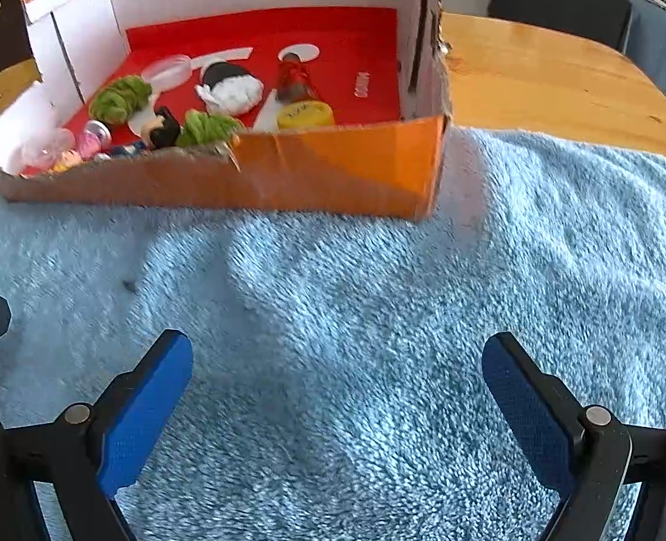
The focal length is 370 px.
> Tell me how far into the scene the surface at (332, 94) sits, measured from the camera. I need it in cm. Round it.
~23 cm
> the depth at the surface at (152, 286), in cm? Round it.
~15 cm
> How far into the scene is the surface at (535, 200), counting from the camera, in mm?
~175 mm
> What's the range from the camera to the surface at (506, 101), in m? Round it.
~0.25 m
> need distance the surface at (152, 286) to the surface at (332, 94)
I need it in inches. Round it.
~7 in
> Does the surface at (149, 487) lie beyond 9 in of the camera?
no
